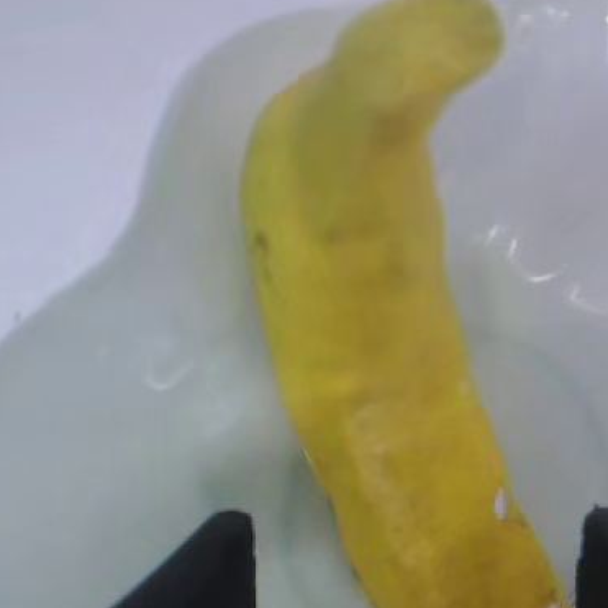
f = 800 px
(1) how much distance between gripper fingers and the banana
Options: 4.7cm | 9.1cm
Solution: 4.7cm
